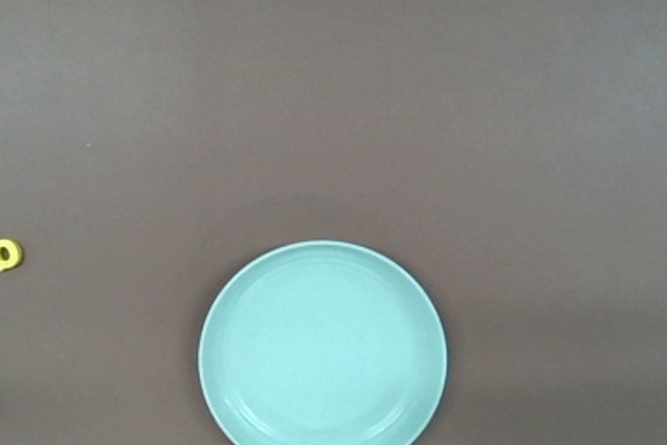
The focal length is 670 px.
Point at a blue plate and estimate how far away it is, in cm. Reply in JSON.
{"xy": [325, 341], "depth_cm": 55.9}
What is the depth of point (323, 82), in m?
0.528
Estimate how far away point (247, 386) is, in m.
0.567
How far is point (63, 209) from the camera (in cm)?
55.3
